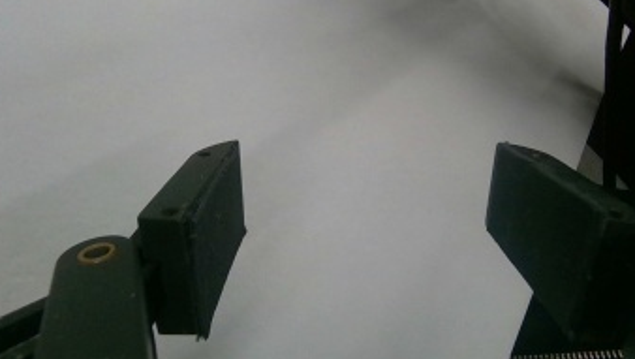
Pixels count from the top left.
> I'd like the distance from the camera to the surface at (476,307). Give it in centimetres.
approximately 19.3 centimetres
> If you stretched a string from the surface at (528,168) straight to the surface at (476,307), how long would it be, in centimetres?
approximately 12.4 centimetres
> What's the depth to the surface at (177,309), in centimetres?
approximately 7.4 centimetres
